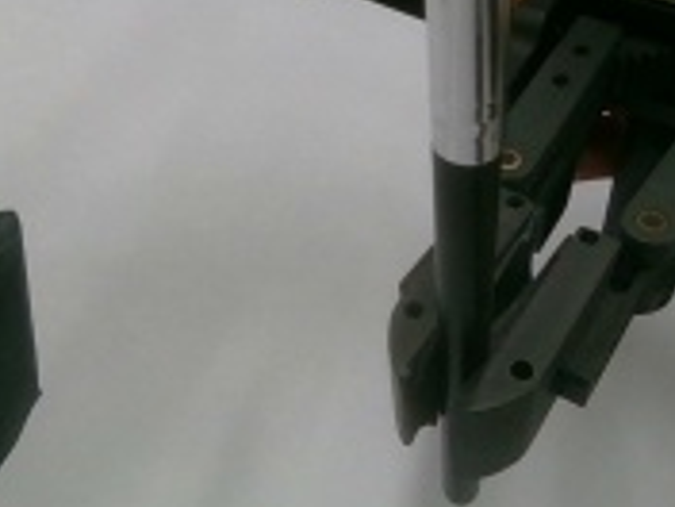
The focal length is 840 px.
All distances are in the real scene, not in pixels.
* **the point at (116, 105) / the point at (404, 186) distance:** 11.8 centimetres
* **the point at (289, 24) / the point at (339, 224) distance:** 13.9 centimetres
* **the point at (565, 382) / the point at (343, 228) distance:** 18.1 centimetres
